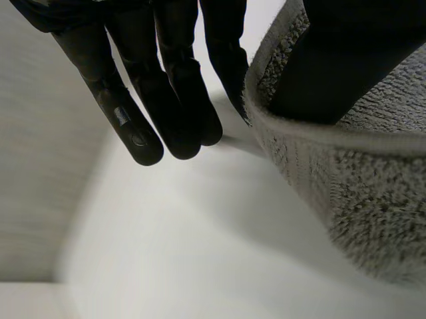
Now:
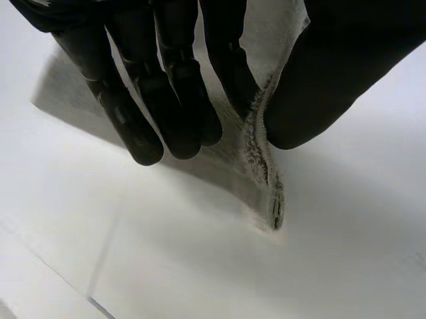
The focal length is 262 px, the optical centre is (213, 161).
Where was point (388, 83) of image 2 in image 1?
out of view
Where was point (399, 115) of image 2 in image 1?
out of view
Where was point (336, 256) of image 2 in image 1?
out of view
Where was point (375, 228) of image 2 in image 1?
out of view
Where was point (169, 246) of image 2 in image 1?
out of view
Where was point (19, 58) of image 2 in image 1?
[161, 174]
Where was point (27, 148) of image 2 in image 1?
[168, 276]
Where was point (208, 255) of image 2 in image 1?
out of view
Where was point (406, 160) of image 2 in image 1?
out of view
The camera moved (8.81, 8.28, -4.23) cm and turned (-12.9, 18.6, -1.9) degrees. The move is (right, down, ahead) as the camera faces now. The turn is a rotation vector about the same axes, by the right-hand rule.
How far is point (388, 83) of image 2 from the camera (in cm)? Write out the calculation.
Same point in image 1: out of view, so can't triangulate
Estimated depth ≈ 25.0 cm
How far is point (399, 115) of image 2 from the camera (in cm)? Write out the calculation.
Same point in image 1: out of view, so can't triangulate
Estimated depth ≈ 24.4 cm
